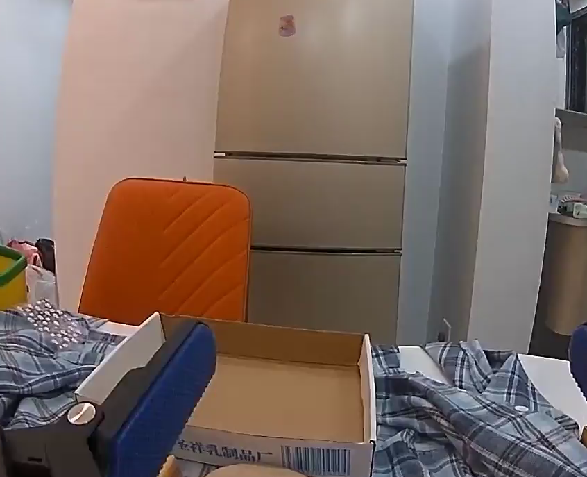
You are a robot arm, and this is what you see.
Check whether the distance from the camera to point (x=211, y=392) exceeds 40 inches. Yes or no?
No
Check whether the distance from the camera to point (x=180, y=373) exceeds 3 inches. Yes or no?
Yes
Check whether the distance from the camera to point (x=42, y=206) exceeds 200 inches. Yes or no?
No
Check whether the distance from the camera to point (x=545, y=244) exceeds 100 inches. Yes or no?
No
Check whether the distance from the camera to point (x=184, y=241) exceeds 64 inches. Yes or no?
No
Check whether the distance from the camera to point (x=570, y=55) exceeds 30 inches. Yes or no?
Yes
